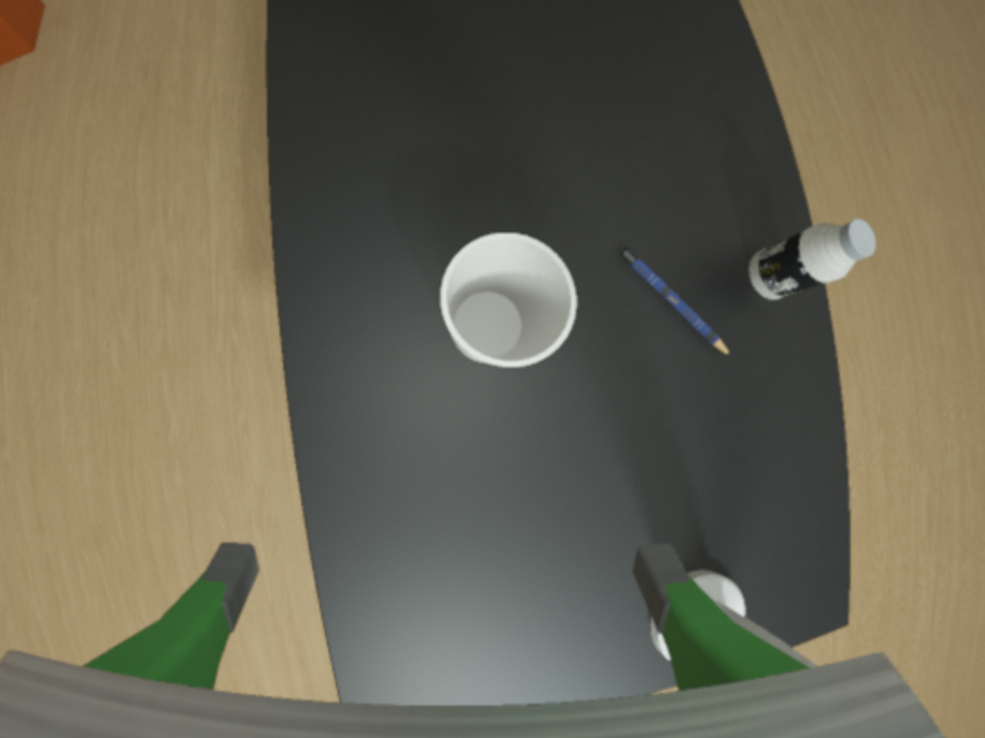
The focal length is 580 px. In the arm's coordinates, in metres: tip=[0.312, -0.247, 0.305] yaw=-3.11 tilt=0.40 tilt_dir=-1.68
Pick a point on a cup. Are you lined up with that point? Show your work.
Cup: pixel (508, 300)
Going straight down, the gripper lands at: (419, 452)
Error right in the image ≈ 0.071 m
Error up in the image ≈ 0.124 m
Image right, in the arm's axes = (cos(yaw), sin(yaw)) = (cos(-3.11), sin(-3.11)) = (-1.000, -0.032)
Image up, in the arm's axes = (-sin(yaw), cos(yaw)) = (0.032, -1.000)
Move = error right × image right + error up × image up = 0.071 × (-1.000, -0.032) + 0.124 × (0.032, -1.000) = (-0.067, -0.126) m
Target = tip + move = (0.312, -0.247) + (-0.067, -0.126) = (0.245, -0.373) m
Length of the move = √((-0.067)² + (-0.126)²) = 0.143 m
Lined up (within 0.02 m)? 0.143 ≥ 0.02, so no
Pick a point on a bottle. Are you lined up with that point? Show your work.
Bottle: pixel (809, 258)
Going straight down, the gripper lands at: (419, 452)
Error right in the image ≈ 0.308 m
Error up in the image ≈ 0.156 m
Image right, in the arm's axes = (cos(yaw), sin(yaw)) = (cos(-3.11), sin(-3.11)) = (-1.000, -0.032)
Image up, in the arm's axes = (-sin(yaw), cos(yaw)) = (0.032, -1.000)
Move = error right × image right + error up × image up = 0.308 × (-1.000, -0.032) + 0.156 × (0.032, -1.000) = (-0.303, -0.166) m
Target = tip + move = (0.312, -0.247) + (-0.303, -0.166) = (0.009, -0.413) m
Length of the move = √((-0.303)² + (-0.166)²) = 0.345 m
Lined up (within 0.02 m)? 0.345 ≥ 0.02, so no
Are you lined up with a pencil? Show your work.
Pencil: pixel (673, 300)
Going straight down, the gripper lands at: (419, 452)
Error right in the image ≈ 0.217 m
Error up in the image ≈ 0.130 m
Image right, in the arm's axes = (cos(yaw), sin(yaw)) = (cos(-3.11), sin(-3.11)) = (-1.000, -0.032)
Image up, in the arm's axes = (-sin(yaw), cos(yaw)) = (0.032, -1.000)
Move = error right × image right + error up × image up = 0.217 × (-1.000, -0.032) + 0.130 × (0.032, -1.000) = (-0.213, -0.137) m
Target = tip + move = (0.312, -0.247) + (-0.213, -0.137) = (0.099, -0.384) m
Length of the move = √((-0.213)² + (-0.137)²) = 0.253 m
Lined up (within 0.02 m)? 0.253 ≥ 0.02, so no
